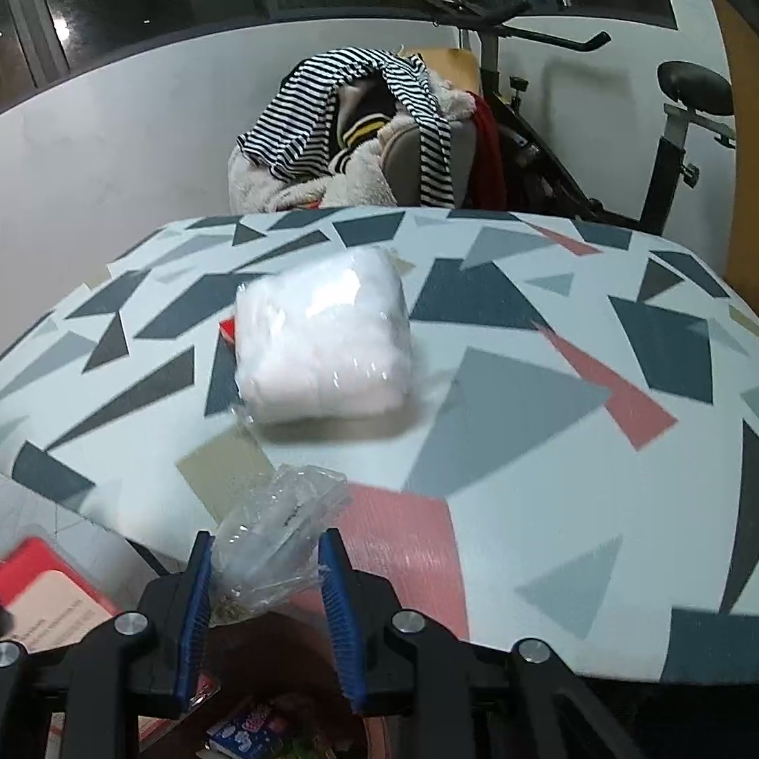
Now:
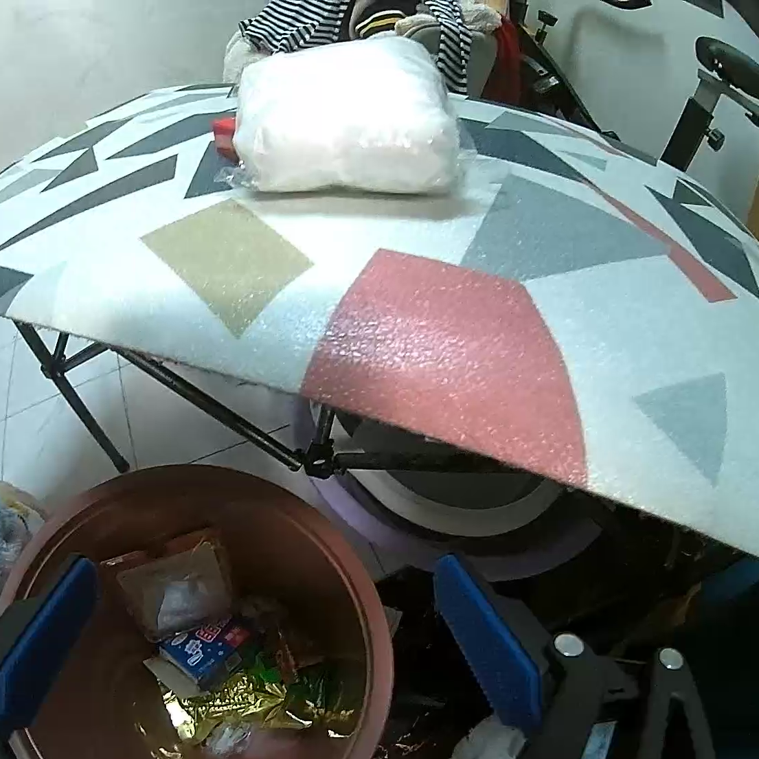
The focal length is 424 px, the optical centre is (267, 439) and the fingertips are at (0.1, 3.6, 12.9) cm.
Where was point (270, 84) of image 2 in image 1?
[259, 326]
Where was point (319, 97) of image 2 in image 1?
[296, 344]
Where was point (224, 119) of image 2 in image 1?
[228, 321]
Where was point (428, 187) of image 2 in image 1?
[385, 411]
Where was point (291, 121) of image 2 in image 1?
[276, 372]
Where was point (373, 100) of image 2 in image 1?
[338, 345]
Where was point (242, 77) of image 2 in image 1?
[237, 299]
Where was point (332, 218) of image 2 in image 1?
[313, 446]
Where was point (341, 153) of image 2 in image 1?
[316, 397]
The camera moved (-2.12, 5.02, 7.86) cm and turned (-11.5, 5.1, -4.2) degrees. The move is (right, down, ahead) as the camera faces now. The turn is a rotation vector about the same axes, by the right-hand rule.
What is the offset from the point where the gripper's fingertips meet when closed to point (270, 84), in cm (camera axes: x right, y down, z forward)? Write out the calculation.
Same point in image 1: (259, 326)
Lens distortion: too large to triangulate
Depth by eye ≈ 14.5 cm
Right of the camera ≈ 0.1 cm
Down from the camera ≈ -16.5 cm
Offset = (right, down, depth) − fingertips = (0.1, -16.5, 14.5) − (0.1, 3.6, 12.9) = (0.0, -20.1, 1.6) cm
Between the fingers? no
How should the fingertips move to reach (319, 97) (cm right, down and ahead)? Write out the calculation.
Same point in image 1: (296, 344)
Lens distortion: too large to triangulate
Depth by eye ≈ 13.5 cm
Right of the camera ≈ 2.2 cm
Down from the camera ≈ -14.5 cm
Offset = (right, down, depth) − fingertips = (2.2, -14.5, 13.5) − (0.1, 3.6, 12.9) = (2.1, -18.1, 0.6) cm
Between the fingers? no
